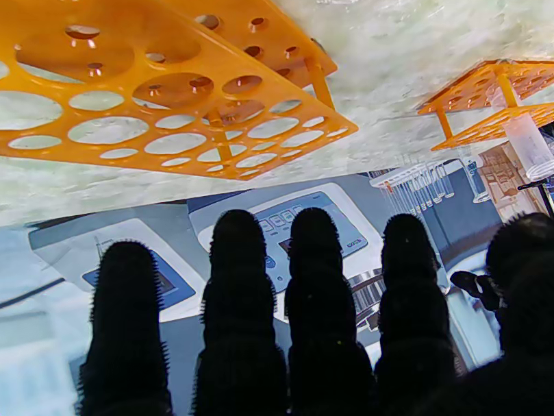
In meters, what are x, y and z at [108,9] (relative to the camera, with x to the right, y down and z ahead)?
(-0.042, -0.050, 0.101)

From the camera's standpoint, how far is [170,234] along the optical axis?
65.3 cm

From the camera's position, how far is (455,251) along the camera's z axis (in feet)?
3.729

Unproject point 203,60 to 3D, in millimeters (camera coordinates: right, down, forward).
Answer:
(-24, -49, 130)

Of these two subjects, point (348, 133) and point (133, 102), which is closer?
point (133, 102)

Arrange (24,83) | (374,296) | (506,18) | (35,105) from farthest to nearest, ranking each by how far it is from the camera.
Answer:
(374,296) > (506,18) > (35,105) > (24,83)

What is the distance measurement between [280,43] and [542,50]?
12.33 inches

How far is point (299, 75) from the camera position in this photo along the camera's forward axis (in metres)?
0.249

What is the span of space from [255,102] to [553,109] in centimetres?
41.4

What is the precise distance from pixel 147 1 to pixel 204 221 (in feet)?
1.969

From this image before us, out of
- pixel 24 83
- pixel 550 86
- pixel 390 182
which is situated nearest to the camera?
pixel 24 83

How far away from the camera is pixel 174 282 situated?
0.624 meters

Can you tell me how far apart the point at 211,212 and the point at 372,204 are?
479 mm

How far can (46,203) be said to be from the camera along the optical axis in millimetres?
385

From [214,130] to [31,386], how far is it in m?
0.480

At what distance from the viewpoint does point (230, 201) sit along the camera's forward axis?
736mm

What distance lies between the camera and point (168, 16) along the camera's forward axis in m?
0.106

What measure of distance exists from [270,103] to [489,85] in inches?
12.81

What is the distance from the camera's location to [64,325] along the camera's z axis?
534mm

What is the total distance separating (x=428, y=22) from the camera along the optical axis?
0.812 feet

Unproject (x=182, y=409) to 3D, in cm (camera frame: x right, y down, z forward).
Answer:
(-13.6, 29.6, 56.1)

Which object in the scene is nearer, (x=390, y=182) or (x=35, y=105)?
(x=35, y=105)

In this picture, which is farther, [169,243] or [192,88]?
[169,243]
